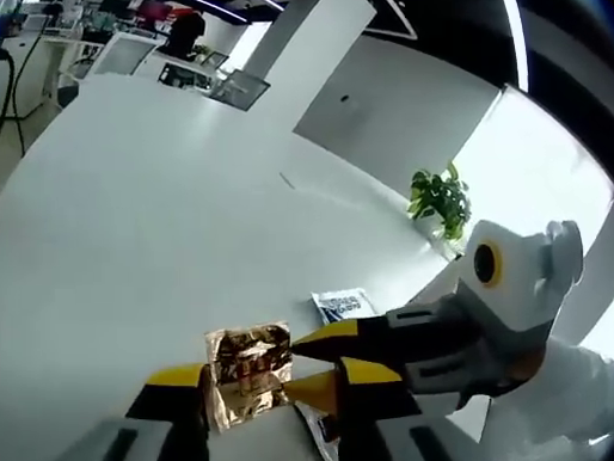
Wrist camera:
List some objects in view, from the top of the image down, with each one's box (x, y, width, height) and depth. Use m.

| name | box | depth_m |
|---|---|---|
| computer monitor | [202, 51, 27, 19] | 2.816 |
| white desk | [134, 51, 82, 30] | 1.459 |
| black office chair | [209, 70, 61, 41] | 1.858 |
| green potted plant | [407, 162, 64, 79] | 0.927 |
| white blue packet | [312, 288, 65, 36] | 0.276 |

